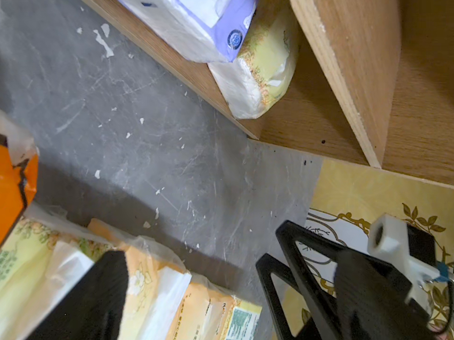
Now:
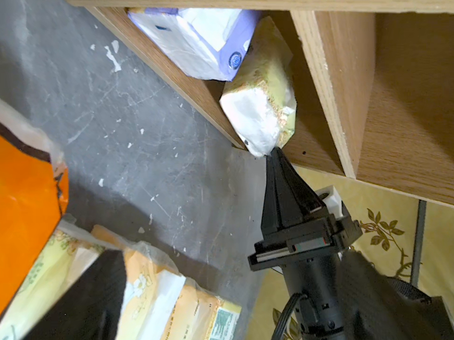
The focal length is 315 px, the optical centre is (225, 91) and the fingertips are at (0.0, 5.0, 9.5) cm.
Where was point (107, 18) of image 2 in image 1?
out of view
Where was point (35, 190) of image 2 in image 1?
out of view
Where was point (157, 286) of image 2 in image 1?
[157, 283]
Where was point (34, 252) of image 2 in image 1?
out of view
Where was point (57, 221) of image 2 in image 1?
[21, 211]
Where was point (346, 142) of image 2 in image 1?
[363, 125]
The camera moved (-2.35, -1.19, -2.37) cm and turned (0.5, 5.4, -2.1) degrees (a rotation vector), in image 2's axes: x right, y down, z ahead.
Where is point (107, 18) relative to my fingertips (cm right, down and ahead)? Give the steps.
In image 1: out of view, so can't triangulate
Estimated depth ≈ 22.8 cm
Right of the camera ≈ -8.6 cm
Down from the camera ≈ -5.0 cm
From the fingertips = (right, down, depth) - fingertips = (-8.6, -5.0, 22.8) - (0.0, 5.0, 9.5) = (-8.6, -10.0, 13.3) cm
Between the fingers? no
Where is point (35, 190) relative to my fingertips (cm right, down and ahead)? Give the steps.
In image 1: out of view, so can't triangulate
Estimated depth ≈ 14.1 cm
Right of the camera ≈ -8.5 cm
Down from the camera ≈ 4.2 cm
From the fingertips = (right, down, depth) - fingertips = (-8.5, 4.2, 14.1) - (0.0, 5.0, 9.5) = (-8.5, -0.8, 4.6) cm
Between the fingers? no
